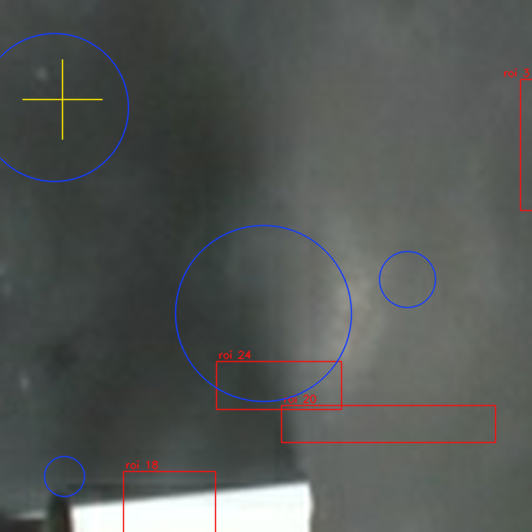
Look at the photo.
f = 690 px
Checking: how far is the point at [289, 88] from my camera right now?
about 13.0 cm

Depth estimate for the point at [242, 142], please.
about 13.2 cm

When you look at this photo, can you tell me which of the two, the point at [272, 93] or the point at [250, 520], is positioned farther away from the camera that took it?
the point at [250, 520]

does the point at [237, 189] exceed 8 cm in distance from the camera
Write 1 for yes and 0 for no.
1

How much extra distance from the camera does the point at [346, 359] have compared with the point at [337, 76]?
about 2.1 cm

